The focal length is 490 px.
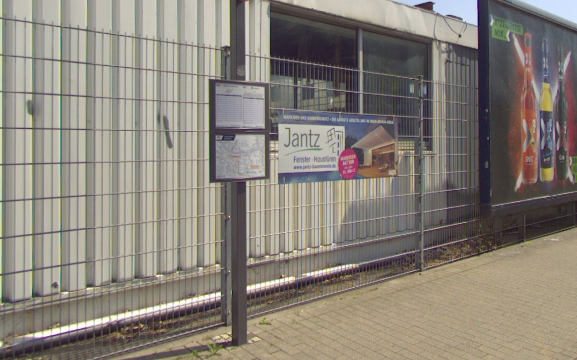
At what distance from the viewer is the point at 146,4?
12.5 feet

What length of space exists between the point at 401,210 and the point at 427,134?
1038mm

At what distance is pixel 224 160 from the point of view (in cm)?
333

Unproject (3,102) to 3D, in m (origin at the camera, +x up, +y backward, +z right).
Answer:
(0.49, -3.20, -1.89)

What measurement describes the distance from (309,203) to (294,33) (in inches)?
129

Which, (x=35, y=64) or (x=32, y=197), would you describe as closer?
(x=32, y=197)

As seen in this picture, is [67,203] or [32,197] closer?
[32,197]

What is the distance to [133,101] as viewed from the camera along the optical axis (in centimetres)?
374

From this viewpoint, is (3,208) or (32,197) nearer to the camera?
(32,197)

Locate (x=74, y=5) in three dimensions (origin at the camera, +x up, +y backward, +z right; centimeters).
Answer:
(122, -348, -156)

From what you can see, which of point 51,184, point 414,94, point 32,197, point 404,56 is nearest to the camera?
point 32,197

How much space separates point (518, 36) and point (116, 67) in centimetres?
548

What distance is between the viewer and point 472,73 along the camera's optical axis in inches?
277

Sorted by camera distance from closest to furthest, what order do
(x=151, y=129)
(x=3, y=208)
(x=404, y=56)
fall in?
(x=3, y=208)
(x=151, y=129)
(x=404, y=56)

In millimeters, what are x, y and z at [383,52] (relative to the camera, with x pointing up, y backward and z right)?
(2185, -8649, 1687)

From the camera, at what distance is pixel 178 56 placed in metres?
4.06

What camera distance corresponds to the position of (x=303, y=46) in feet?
21.7

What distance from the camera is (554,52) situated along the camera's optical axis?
24.4 feet

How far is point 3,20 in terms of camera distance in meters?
3.18

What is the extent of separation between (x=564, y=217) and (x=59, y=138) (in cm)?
770

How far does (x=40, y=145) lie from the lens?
134 inches

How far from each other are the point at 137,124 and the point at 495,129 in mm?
4580

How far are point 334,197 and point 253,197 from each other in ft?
3.55
